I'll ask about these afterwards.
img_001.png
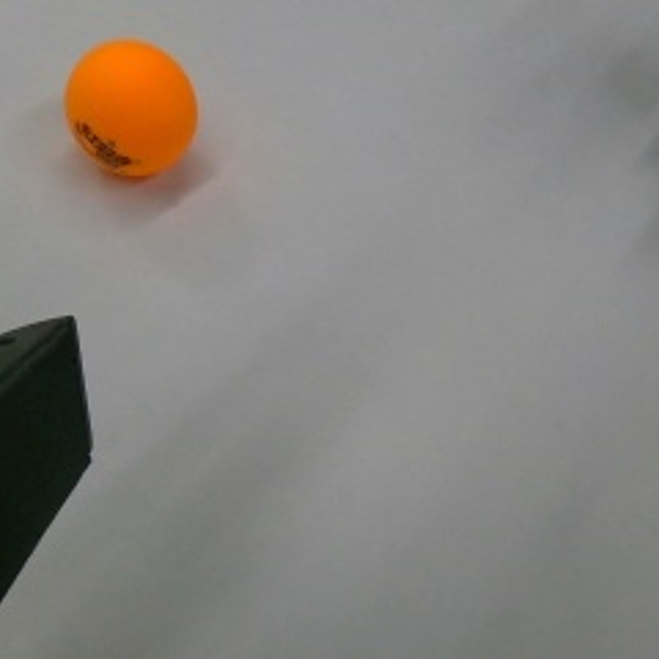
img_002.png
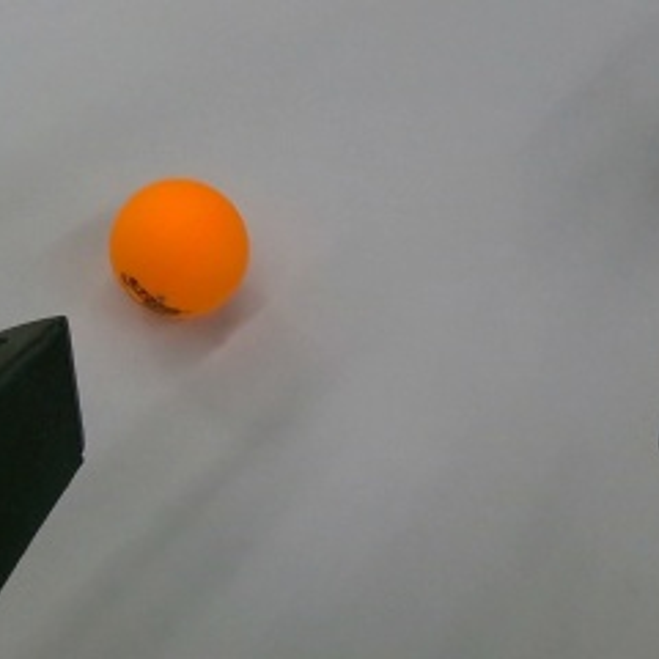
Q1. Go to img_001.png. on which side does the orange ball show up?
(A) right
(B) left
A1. B

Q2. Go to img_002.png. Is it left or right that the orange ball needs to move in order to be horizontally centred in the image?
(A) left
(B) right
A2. B

